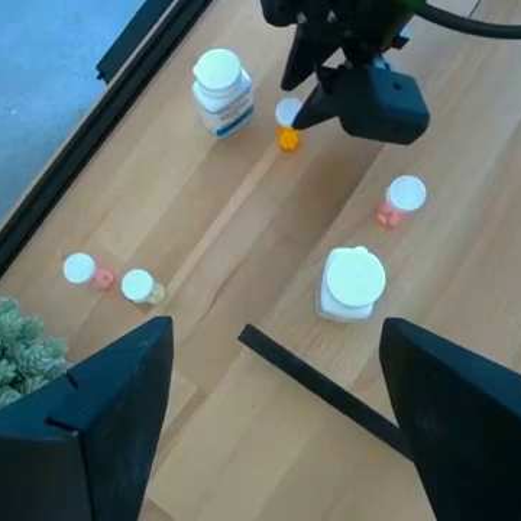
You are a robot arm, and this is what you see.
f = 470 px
In photo terms, if a rope tied to the white cap located at (355, 280) is pulled rightwards, does the white cap located at (355, 280) move toward the centre or away from the centre?
Answer: Away from the centre
After turning the image a quarter turn counterclockwise, would the white cap located at (355, 280) sit below or above the white medicine bottle located at (223, 89)?
Answer: Above
